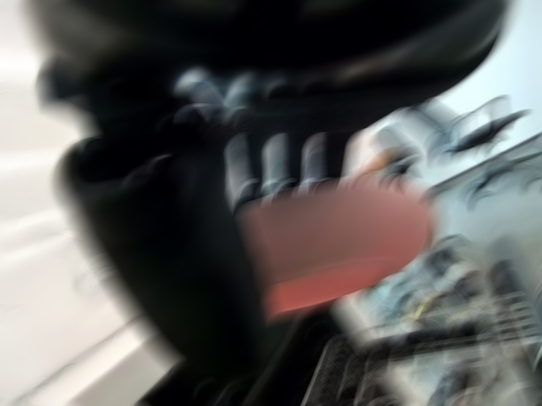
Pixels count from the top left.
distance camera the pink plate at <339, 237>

Looks like 3.7 in.

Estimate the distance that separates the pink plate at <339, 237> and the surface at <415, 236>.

About 1.6 in.

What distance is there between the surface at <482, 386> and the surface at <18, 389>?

Somewhere around 48.1 in.

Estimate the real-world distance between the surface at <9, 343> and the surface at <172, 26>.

Estimated: 34.0 in.

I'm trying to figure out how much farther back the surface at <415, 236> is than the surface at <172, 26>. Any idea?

Approximately 2.8 in.

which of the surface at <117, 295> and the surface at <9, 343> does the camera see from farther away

The surface at <117, 295>, I'd say.

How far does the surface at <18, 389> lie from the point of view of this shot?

Approximately 21.2 in.

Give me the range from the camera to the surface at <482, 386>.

29.7 in or so.

